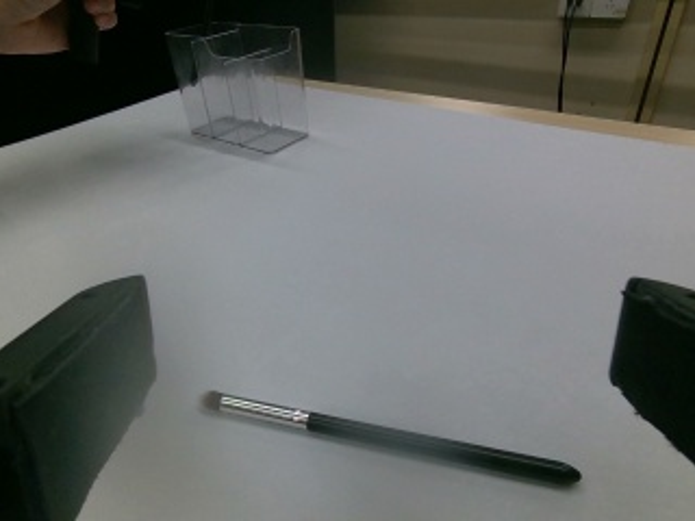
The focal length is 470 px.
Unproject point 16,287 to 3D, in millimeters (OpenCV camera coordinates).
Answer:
(-211, 17, 295)

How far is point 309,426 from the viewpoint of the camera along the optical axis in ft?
0.64

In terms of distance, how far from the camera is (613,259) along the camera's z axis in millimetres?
279

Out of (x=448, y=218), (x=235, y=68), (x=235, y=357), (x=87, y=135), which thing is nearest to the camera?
(x=235, y=357)

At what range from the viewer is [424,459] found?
0.601 feet

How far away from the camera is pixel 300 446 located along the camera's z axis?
0.628 ft

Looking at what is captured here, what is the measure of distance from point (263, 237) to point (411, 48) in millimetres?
1526

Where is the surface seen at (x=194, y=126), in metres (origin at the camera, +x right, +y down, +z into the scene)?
(-0.161, -0.140, 0.491)

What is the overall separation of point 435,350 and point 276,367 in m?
0.08

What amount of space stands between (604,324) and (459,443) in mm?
107

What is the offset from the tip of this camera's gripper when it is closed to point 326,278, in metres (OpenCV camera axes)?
(-0.019, 0.005, 0.169)

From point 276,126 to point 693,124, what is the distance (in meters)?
1.39

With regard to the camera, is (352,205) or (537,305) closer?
(537,305)

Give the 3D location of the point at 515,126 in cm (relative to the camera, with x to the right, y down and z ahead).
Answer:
(16.3, -12.9, 45.9)

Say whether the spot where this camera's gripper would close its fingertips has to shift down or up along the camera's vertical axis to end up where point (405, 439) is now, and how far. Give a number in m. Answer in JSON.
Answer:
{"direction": "down", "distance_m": 0.065}

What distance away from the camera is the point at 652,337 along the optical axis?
0.265 ft

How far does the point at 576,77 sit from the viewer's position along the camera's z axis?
141.3 centimetres

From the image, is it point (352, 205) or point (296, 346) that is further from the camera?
point (352, 205)

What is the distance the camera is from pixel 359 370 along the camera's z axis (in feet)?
0.73

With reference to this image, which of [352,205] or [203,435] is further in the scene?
[352,205]

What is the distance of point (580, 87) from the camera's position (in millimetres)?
1425

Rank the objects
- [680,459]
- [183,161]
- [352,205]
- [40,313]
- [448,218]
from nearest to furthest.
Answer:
[680,459]
[40,313]
[448,218]
[352,205]
[183,161]

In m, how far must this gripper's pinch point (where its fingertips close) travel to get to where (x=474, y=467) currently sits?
0.11

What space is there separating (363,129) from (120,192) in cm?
23.7

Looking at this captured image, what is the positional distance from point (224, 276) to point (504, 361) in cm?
16.8

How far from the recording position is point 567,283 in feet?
0.86

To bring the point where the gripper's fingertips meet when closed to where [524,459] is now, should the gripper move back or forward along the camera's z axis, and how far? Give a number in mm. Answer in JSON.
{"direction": "forward", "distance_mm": 64}
